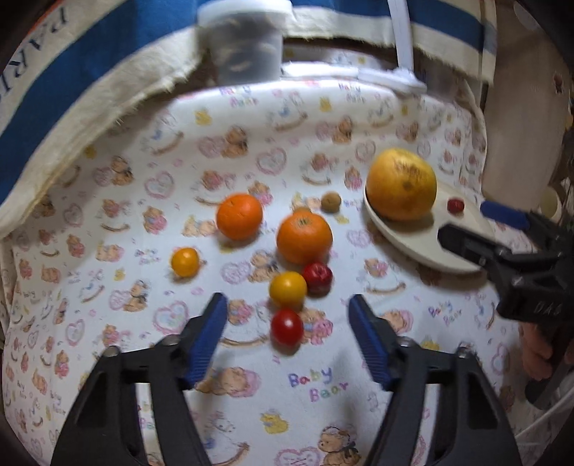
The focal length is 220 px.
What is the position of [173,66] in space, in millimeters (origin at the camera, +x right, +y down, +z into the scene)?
(-99, -152, 130)

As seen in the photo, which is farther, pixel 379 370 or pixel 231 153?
pixel 231 153

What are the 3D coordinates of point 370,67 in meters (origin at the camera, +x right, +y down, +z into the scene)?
(0.152, -0.307, 0.282)

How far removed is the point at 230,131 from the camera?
0.201 m

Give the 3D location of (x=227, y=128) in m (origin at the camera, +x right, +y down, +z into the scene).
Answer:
(-0.059, -0.112, 0.197)

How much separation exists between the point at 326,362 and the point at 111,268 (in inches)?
9.81

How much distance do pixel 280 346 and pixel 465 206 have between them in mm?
319

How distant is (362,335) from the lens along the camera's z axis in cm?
9.0

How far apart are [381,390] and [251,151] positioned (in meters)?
0.254

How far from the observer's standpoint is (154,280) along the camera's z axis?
19.1cm

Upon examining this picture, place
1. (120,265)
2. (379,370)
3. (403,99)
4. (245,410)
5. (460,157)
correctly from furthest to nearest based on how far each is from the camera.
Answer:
(460,157)
(403,99)
(120,265)
(245,410)
(379,370)

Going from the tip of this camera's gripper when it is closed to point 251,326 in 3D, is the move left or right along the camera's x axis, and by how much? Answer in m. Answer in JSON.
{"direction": "left", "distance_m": 0.026}

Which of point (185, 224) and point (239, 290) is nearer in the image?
point (239, 290)

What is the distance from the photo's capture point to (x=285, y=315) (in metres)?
0.147

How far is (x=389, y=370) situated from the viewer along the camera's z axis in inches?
2.43

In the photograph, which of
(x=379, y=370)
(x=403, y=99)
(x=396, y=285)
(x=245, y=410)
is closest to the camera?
(x=379, y=370)

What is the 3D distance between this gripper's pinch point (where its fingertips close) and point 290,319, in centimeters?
2.5

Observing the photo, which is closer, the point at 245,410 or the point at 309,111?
the point at 245,410

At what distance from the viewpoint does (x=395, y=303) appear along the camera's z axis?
16.9cm

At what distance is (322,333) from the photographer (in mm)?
155

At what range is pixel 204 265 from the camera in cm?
20.5

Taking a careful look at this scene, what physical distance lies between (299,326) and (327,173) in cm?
20.1

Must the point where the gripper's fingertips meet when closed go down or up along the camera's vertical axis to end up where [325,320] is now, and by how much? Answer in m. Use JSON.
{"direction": "down", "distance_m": 0.029}

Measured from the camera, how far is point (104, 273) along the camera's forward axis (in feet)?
0.634

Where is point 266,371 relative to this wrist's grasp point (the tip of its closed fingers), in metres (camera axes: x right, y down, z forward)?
(-0.014, 0.058, 0.004)

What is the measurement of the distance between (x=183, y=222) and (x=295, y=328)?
179 millimetres

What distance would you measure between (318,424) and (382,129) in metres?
0.331
